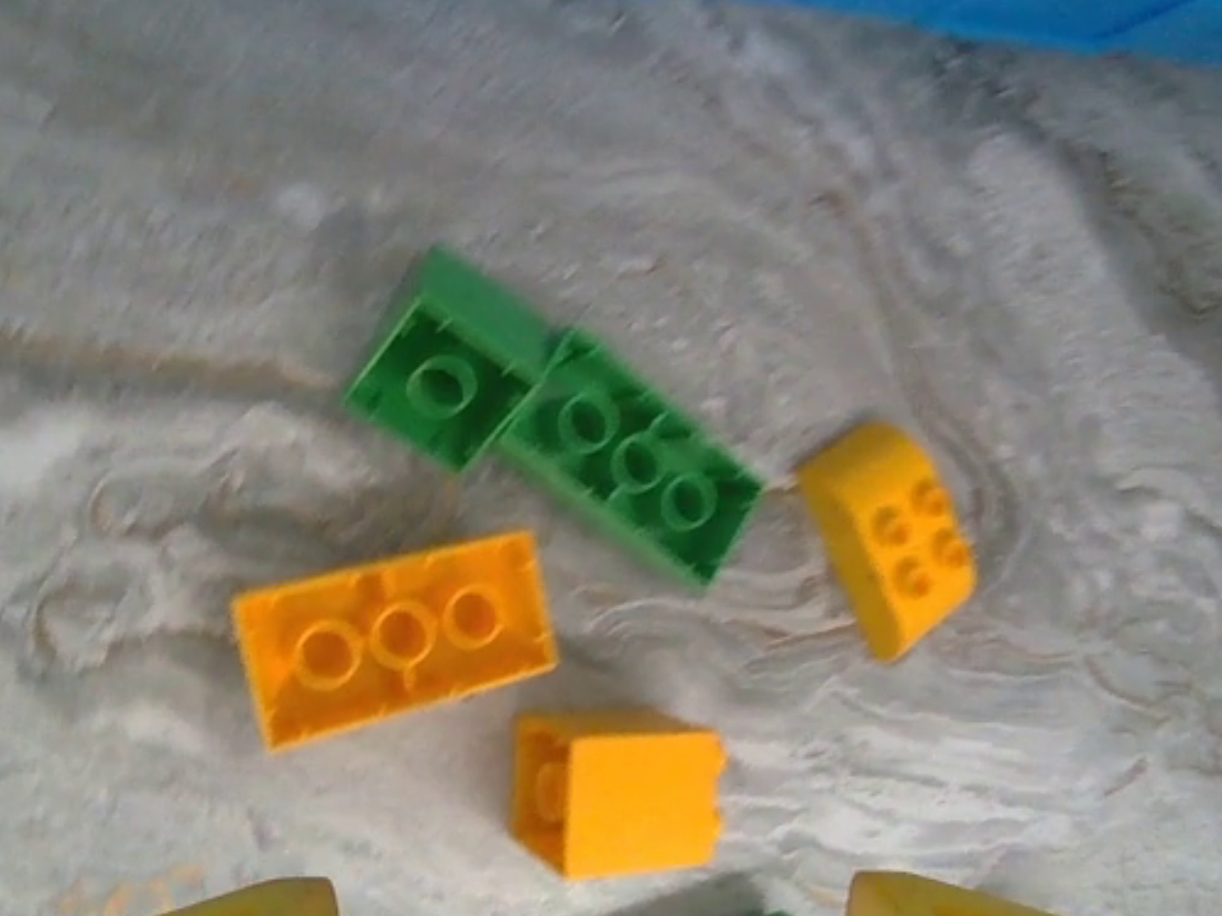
If the orange lego at (358,645) tows the orange-yellow brick at (615,787) behind it, which way is the pair heading in the image, right or left?
a. right
b. left
b
If the orange-yellow brick at (615,787) and the orange lego at (358,645) were swept rightward together in the camera's view, which of the orange-yellow brick at (615,787) or the orange lego at (358,645) would be at the back, liable to be bumped from behind?
a. the orange-yellow brick
b. the orange lego
b
